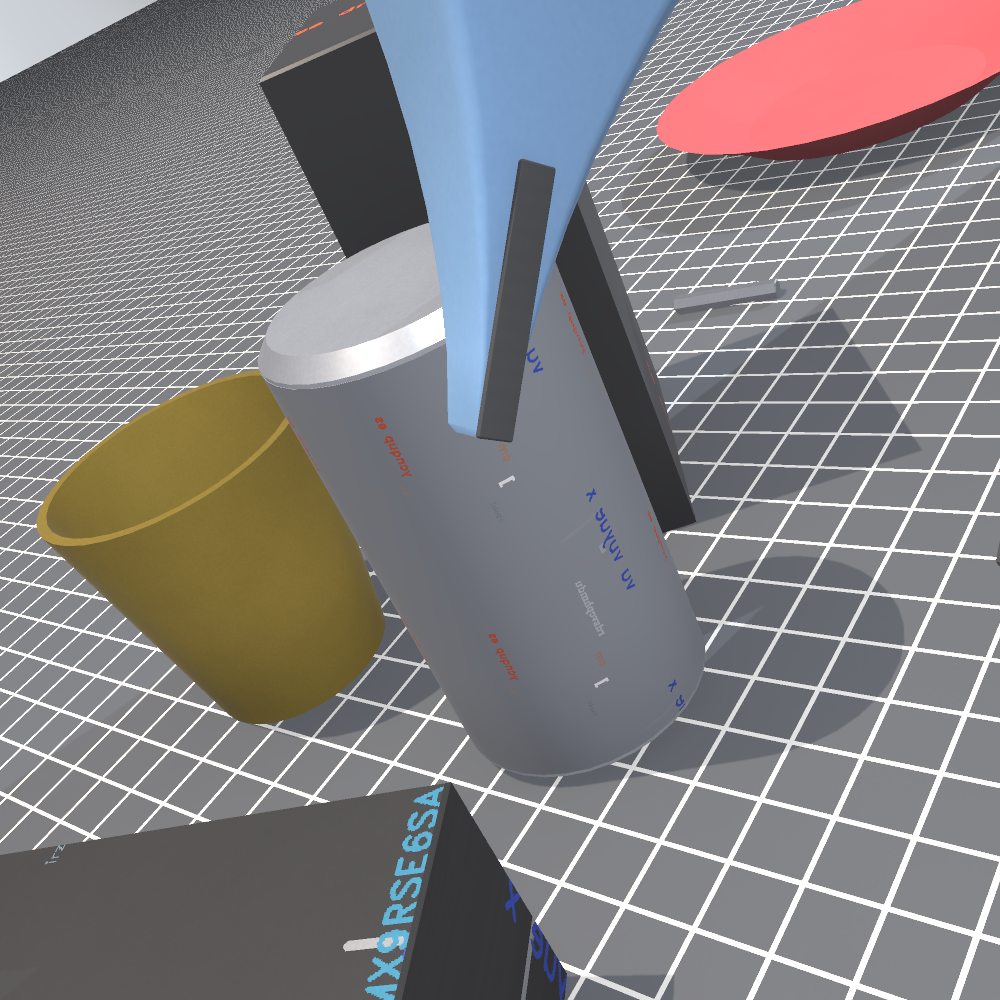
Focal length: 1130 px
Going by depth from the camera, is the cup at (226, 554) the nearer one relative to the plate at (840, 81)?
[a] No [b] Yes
b
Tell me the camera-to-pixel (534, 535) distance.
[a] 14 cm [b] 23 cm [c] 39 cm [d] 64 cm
b
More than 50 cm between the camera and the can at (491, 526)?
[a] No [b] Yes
a
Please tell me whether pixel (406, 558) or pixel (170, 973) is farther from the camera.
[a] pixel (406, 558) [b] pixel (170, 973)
a
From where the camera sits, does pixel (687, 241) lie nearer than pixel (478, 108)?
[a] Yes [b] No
b
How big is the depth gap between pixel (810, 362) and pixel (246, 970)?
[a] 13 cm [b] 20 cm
b
